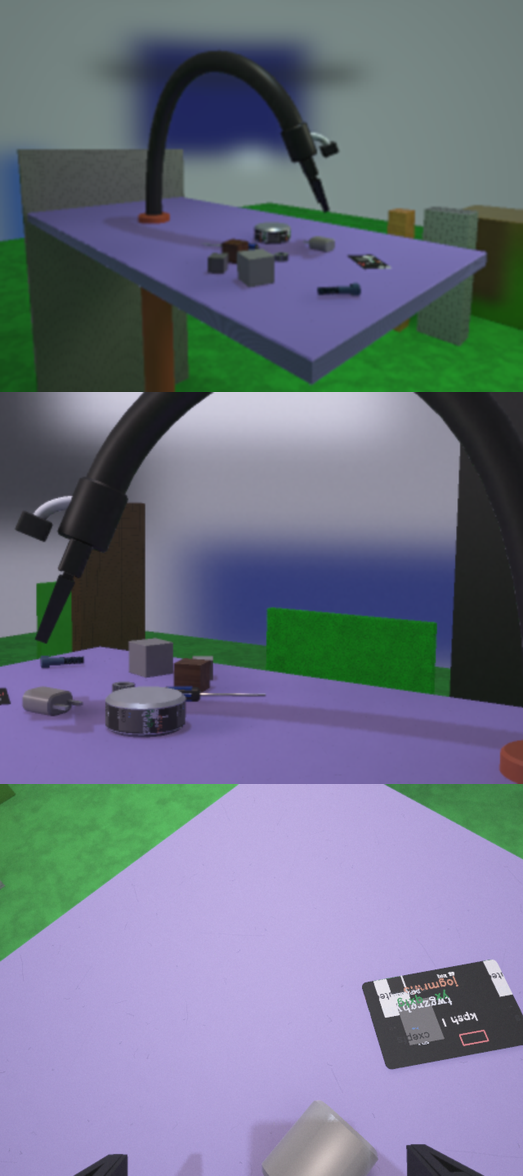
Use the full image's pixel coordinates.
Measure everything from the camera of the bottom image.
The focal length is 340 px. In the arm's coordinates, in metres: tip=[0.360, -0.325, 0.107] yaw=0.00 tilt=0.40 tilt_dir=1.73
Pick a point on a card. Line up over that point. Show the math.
Card: at (445, 1014)
Going straight down, the gripper lands at: (277, 1152)
Gap right in the image ≈ 0.101 m
Gap up in the image ≈ 0.069 m
Image right, in the arm's axes = (cos(yaw), sin(yaw)) = (cos(0.00), sin(0.00)) = (1.000, 0.000)
Image up, in the arm's axes = (-sin(yaw), cos(yaw)) = (0.000, 1.000)
Move = gap right * image right + gap up * image up = 0.101 * (1.000, 0.000) + 0.069 * (0.000, 1.000) = (0.101, 0.069) m
Target = tip + move = (0.360, -0.325) + (0.101, 0.069) = (0.461, -0.256) m
Length of the move = sqrt(0.101^2 + 0.069^2) = 0.122 m
Lined up before moving (within 0.02 m)? 0.122 >= 0.02, so no
